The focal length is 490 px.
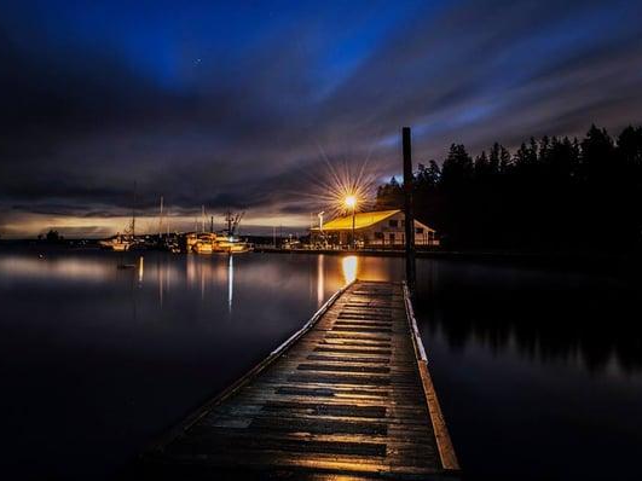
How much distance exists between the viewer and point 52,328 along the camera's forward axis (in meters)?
25.8

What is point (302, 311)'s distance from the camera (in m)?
33.5

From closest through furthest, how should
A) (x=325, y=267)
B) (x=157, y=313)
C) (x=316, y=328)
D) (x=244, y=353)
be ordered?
(x=316, y=328) → (x=244, y=353) → (x=157, y=313) → (x=325, y=267)

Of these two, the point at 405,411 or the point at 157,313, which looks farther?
the point at 157,313

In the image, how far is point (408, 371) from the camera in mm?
11761

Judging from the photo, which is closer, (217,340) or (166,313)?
(217,340)

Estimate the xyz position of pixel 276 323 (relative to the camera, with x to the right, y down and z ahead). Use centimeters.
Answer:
(-259, 481, 2826)

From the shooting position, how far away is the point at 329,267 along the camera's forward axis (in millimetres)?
70340

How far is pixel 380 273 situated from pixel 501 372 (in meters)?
42.2

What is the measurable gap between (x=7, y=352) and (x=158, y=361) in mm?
6934

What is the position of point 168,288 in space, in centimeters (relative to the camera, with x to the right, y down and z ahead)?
(-1509, 475, 4817)

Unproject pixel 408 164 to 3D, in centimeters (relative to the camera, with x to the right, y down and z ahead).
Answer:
(516, -447, 2910)

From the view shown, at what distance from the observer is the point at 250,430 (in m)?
7.95

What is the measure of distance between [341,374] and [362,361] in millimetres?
1287

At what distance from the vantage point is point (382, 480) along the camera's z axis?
6658 millimetres

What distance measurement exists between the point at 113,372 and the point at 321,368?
27.2 feet

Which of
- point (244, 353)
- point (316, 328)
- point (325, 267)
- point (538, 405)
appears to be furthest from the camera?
point (325, 267)

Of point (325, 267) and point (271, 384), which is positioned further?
point (325, 267)

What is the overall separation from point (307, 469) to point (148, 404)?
24.9 ft

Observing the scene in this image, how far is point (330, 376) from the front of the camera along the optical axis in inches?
442

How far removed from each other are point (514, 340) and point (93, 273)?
2484 inches

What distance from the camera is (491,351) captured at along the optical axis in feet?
66.0

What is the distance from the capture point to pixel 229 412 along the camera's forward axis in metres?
8.64
